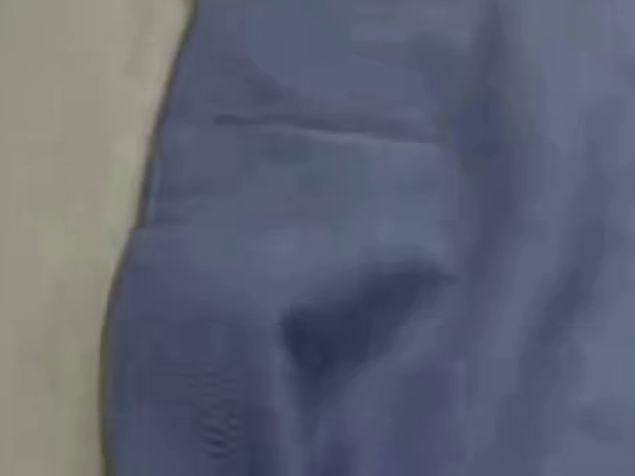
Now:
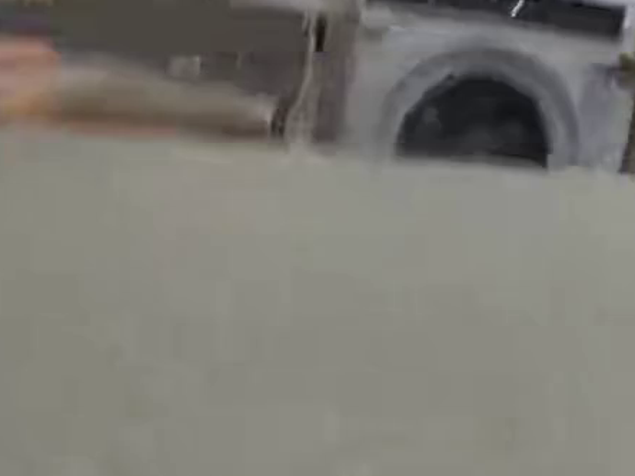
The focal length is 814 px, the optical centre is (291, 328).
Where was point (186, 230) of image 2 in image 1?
out of view
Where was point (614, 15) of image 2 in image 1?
out of view
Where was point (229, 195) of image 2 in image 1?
out of view
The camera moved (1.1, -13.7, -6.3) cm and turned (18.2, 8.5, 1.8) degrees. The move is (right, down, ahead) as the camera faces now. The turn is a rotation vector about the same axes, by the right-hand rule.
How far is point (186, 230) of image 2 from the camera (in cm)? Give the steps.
Match in image 1: out of view, so can't triangulate
Depth by eye ≈ 76.1 cm
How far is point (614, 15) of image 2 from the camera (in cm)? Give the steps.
Match in image 1: out of view, so can't triangulate
Depth by eye ≈ 159.7 cm
